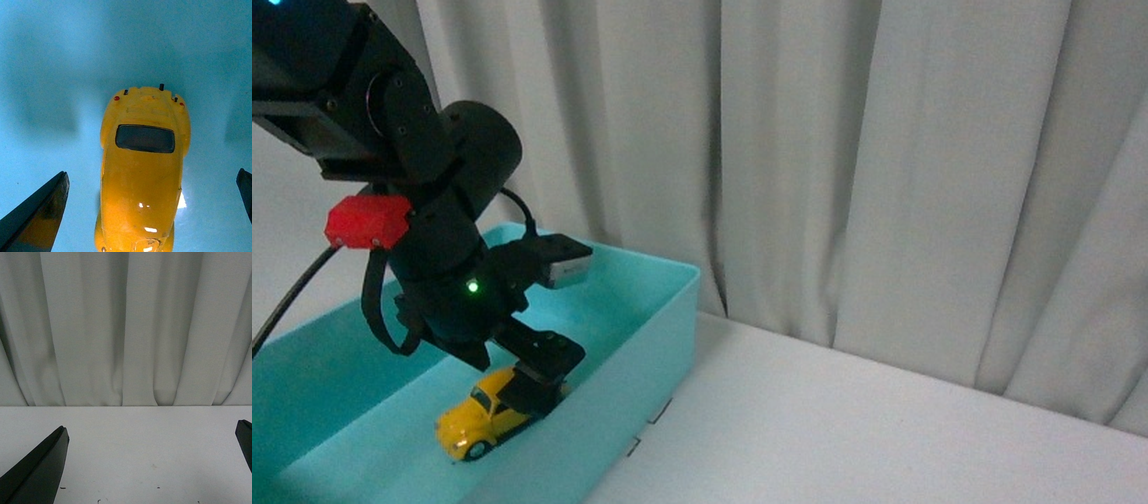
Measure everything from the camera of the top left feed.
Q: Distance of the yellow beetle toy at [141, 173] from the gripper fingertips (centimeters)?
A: My estimate: 2.0 centimeters.
